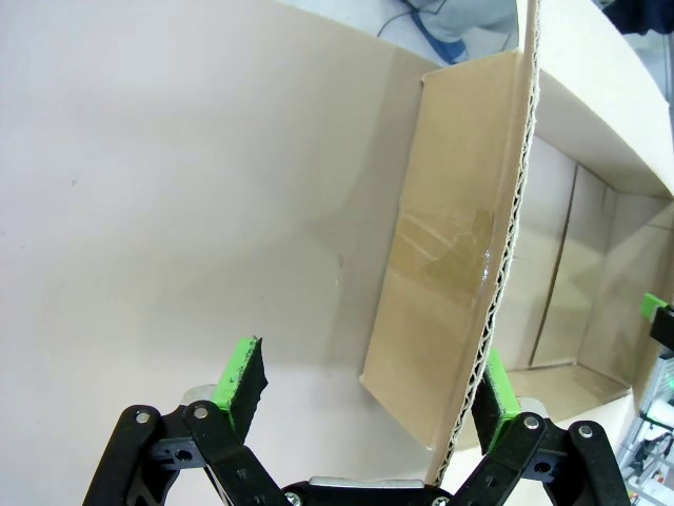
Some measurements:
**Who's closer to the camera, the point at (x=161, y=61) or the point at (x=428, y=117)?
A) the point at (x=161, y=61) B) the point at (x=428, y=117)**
A) the point at (x=161, y=61)

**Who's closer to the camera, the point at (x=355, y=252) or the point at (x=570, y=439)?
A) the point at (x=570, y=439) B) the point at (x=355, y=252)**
A) the point at (x=570, y=439)

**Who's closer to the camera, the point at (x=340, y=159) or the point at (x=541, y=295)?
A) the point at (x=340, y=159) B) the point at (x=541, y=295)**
A) the point at (x=340, y=159)

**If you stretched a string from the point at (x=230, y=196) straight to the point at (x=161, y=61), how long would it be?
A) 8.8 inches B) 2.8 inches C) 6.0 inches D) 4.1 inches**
D) 4.1 inches

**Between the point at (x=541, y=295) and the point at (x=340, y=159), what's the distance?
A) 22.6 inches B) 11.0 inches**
B) 11.0 inches

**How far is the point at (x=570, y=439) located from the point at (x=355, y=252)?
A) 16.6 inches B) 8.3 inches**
B) 8.3 inches

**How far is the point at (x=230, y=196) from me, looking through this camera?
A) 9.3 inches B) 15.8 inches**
A) 9.3 inches

